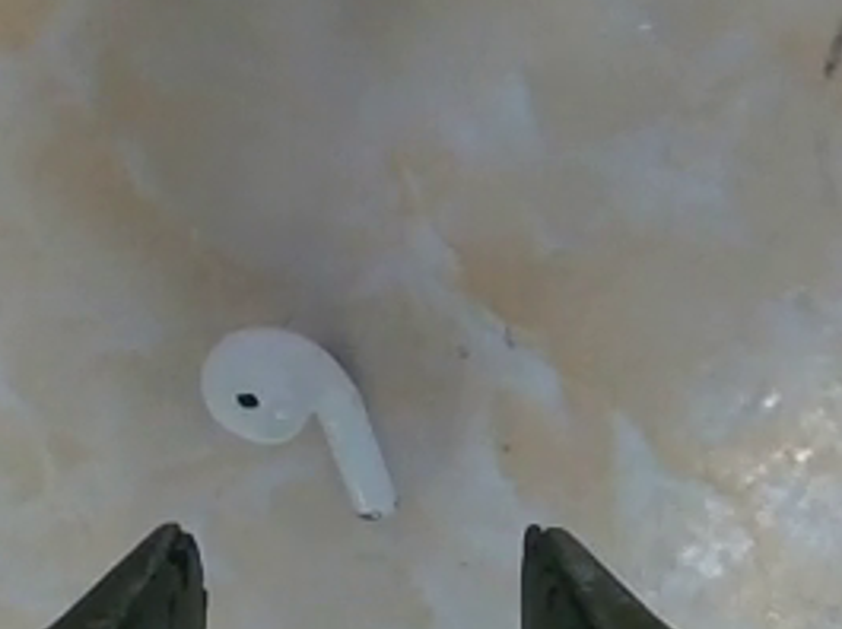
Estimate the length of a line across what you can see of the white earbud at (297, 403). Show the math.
Physical size ≈ 2.8 cm
Edges: (214, 349), (383, 458)
Apparent size = sqrt((383 - 214)^2 + (458 - 349)^2) = 201 px
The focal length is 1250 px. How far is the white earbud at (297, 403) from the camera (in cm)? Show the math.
Distance = focal length * physical size / apparent size = 1250 * 2.8 / 201 = 17.4 cm
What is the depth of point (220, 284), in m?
0.17
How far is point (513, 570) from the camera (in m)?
0.18
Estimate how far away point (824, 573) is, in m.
0.18
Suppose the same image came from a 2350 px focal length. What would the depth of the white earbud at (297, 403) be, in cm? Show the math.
Distance = focal length * physical size / apparent size = 2350 * 2.8 / 201 = 32.7 cm
